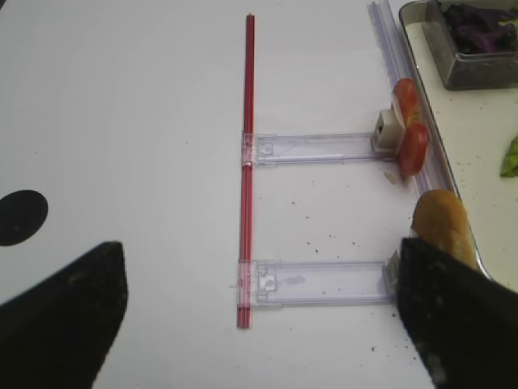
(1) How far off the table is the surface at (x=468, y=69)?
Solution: 0.030 m.
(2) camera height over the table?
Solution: 0.326 m.
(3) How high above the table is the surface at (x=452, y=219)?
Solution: 0.089 m.
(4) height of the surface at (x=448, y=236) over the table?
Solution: 0.083 m.
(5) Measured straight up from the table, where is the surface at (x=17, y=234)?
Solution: 0.000 m.
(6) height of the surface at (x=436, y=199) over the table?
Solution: 0.080 m.
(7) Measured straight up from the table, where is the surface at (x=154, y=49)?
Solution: 0.000 m.
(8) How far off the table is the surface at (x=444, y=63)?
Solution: 0.017 m.
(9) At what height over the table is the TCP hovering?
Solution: 0.210 m.
